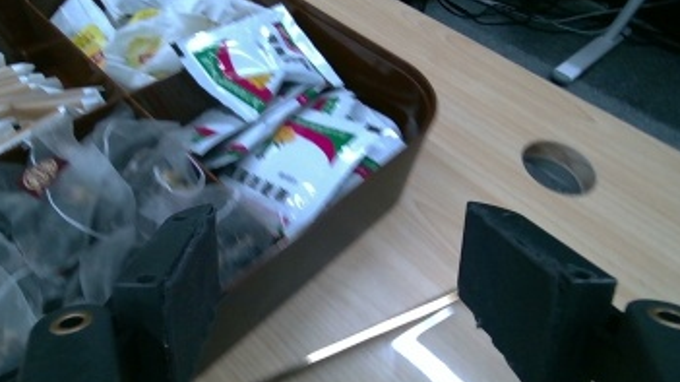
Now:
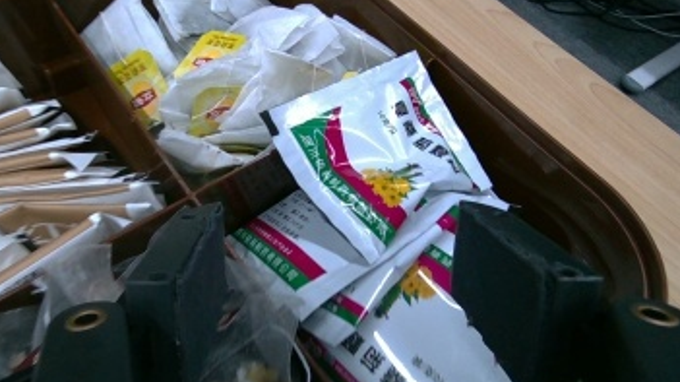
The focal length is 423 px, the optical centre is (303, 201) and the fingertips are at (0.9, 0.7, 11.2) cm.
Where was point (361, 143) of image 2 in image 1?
[243, 60]
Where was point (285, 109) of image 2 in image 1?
[188, 40]
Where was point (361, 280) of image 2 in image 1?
[242, 132]
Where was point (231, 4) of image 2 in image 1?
out of view
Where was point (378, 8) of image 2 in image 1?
out of view
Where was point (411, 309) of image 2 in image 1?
[280, 150]
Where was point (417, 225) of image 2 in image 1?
[280, 100]
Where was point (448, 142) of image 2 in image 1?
[310, 59]
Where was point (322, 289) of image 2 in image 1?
[215, 140]
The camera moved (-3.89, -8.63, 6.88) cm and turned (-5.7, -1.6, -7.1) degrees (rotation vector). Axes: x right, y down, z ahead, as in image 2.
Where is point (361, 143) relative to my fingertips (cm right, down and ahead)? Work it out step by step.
In image 1: (243, 60)
Lens distortion: small
Corrected for the turn = (243, 60) rotated by (5.7, 1.6, 7.1) degrees = (274, 6)
Parallax in y = 6 − 143 = -137 px
Pixels from centre = 6 − 201 = -195 px
Depth = (focal length × move down − pixels from centre × move ahead) ÷ parallax = (423 × (-8.63) − (-195) × 6.88) ÷ (-137) = (-3650.49 − (-1341.6)) ÷ (-137) = -2308.89 ÷ (-137) = 16.9 cm
Right of the camera = (x − centre x) × depth ÷ focal length = (361 − 303) × 16.9 ÷ 423 = 2.3 cm
Down from the camera = (y − centre y) × depth ÷ focal length = (143 − 201) × 16.9 ÷ 423 = -2.3 cm
Offset = (right, down, depth) − fingertips = (2.3, -2.3, 16.9) − (0.9, 0.7, 11.2) = (1.4, -3.0, 5.7) cm
Would the fingertips close on that exact spot? no
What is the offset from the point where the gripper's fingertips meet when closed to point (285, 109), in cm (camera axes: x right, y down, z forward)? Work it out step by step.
In image 1: (188, 40)
Lens distortion: small
Corrected for the turn = (188, 40) rotated by (5.7, 1.6, 7.1) degrees = (220, -22)
Parallax in y = -22 − 109 = -131 px
Pixels from centre = -22 − 201 = -223 px
Depth = (focal length × move down − pixels from centre × move ahead) ÷ parallax = (423 × (-8.63) − (-223) × 6.88) ÷ (-131) = (-3650.49 − (-1534.24)) ÷ (-131) = -2116.25 ÷ (-131) = 16.2 cm
Right of the camera = (x − centre x) × depth ÷ focal length = (285 − 303) × 16.2 ÷ 423 = -0.7 cm
Down from the camera = (y − centre y) × depth ÷ focal length = (109 − 201) × 16.2 ÷ 423 = -3.5 cm
Offset = (right, down, depth) − fingertips = (-0.7, -3.5, 16.2) − (0.9, 0.7, 11.2) = (-1.6, -4.2, 5.0) cm
Would the fingertips close on that exact spot? no
